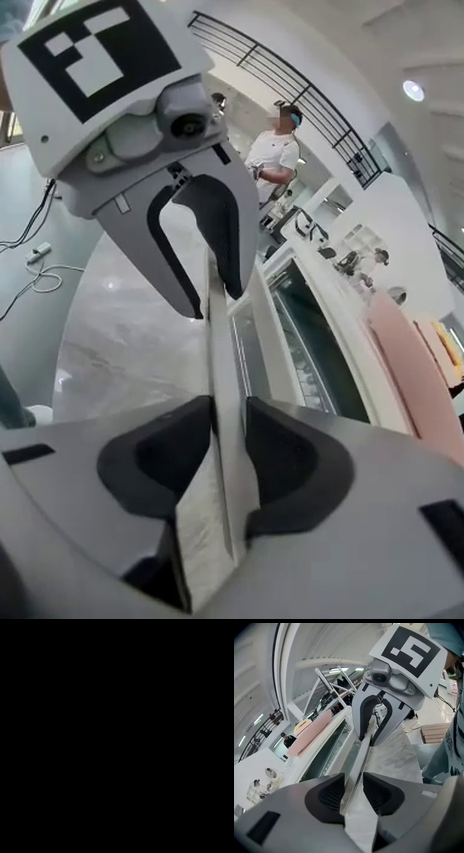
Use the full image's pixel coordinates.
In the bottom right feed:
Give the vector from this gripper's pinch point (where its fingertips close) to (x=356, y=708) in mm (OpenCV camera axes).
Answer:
(-2, -110, 13)

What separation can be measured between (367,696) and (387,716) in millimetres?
47

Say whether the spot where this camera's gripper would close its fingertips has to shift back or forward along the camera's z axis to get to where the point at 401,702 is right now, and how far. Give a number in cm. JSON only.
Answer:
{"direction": "back", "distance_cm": 2.9}

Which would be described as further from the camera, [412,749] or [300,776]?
[412,749]

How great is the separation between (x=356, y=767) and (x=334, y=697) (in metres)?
1.12

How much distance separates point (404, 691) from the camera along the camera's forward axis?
65mm

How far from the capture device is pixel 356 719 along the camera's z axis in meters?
0.13

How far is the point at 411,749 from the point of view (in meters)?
0.22

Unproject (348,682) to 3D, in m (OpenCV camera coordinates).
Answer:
(-0.032, -1.198, 1.231)

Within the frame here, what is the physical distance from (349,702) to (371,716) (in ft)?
5.69

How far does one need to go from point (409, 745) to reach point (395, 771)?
13.9 centimetres

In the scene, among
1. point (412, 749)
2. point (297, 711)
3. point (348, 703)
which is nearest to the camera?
point (412, 749)

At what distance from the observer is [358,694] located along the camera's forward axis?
0.11m

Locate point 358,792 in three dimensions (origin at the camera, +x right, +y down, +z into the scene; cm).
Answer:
(3.8, 25.1, 25.9)

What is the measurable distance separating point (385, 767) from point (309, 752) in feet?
0.96

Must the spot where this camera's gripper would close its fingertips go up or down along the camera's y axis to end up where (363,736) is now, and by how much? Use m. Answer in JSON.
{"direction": "up", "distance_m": 0.058}

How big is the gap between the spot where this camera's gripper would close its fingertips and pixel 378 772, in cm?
21.6

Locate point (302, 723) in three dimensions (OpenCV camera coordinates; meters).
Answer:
(-0.170, -0.052, 0.219)

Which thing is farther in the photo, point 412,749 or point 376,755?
point 376,755

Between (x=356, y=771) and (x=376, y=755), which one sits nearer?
(x=356, y=771)

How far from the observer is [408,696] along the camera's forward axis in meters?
0.07

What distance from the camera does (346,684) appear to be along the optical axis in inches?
51.05

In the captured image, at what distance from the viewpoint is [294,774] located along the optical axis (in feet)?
0.41

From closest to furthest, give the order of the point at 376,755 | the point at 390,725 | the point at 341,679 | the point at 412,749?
the point at 390,725, the point at 412,749, the point at 376,755, the point at 341,679

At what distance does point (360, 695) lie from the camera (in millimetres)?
107

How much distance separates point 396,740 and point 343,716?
0.30m

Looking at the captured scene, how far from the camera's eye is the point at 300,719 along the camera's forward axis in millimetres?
2379
